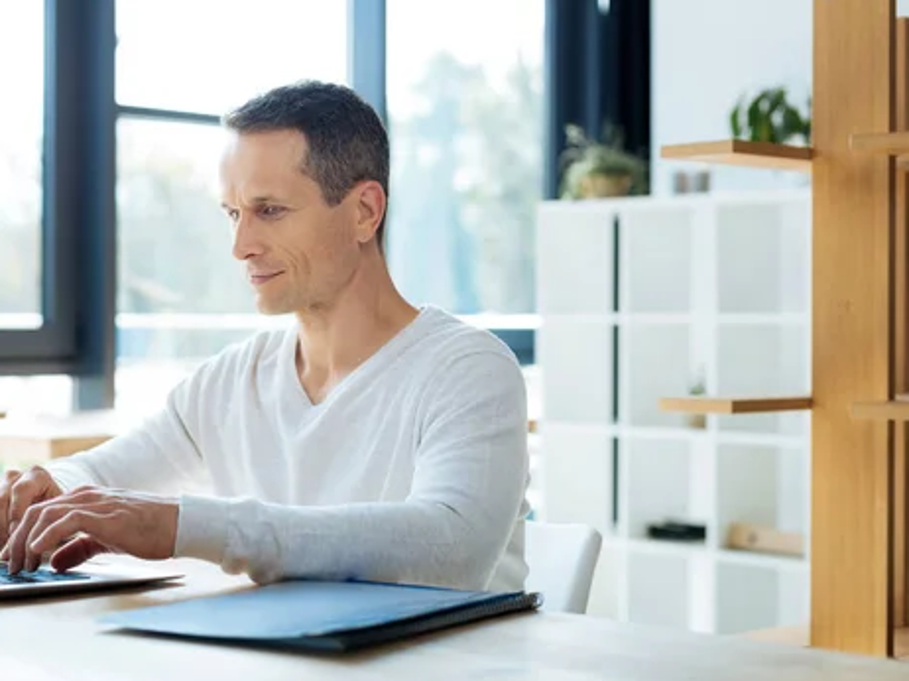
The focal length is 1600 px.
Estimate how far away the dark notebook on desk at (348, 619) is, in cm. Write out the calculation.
Opposite edges: (123, 611), (536, 608)
Real size ≈ 33.1 cm
Size in the image = √((536 − 123)² + (611 − 608)²) = 413 px
Distance from the camera = focal length × real size ÷ size in the image = 1600 × 33.1 ÷ 413 = 128.2 cm
